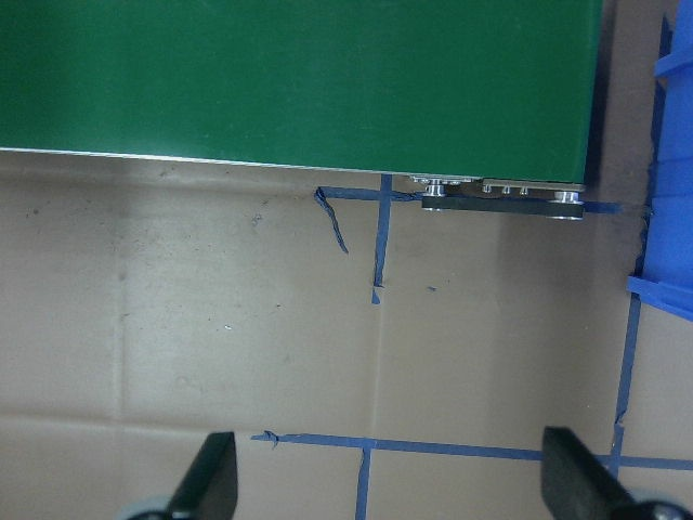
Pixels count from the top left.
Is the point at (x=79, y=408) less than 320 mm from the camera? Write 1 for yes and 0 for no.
0

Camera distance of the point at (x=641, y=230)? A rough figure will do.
approx. 456 mm

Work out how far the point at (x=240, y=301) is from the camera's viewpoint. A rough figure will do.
approx. 479 mm

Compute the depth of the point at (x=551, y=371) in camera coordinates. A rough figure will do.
approx. 474 mm

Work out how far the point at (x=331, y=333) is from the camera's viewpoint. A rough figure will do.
approx. 479 mm

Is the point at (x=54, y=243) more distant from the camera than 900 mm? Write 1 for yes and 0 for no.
0

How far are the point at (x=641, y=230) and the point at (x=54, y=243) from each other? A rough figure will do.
approx. 551 mm

